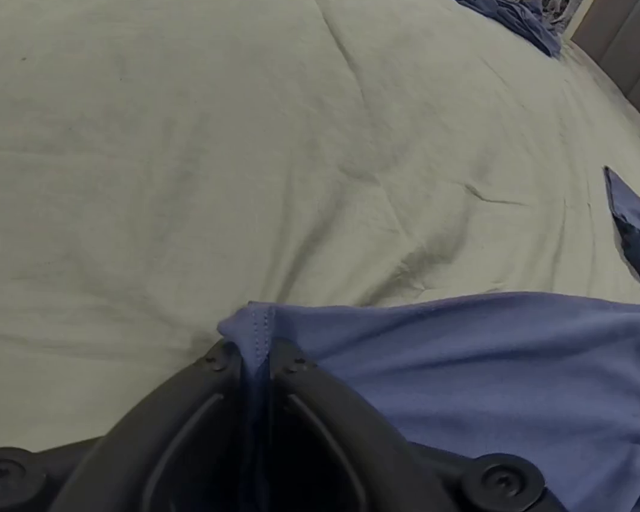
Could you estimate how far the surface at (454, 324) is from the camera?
137 mm
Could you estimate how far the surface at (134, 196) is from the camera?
117 mm
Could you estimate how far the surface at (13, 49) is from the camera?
125 mm
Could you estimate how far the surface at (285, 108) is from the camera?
168 mm
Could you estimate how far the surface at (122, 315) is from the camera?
97 mm
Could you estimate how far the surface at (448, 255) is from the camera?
157 mm
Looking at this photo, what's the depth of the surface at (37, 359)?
80 mm
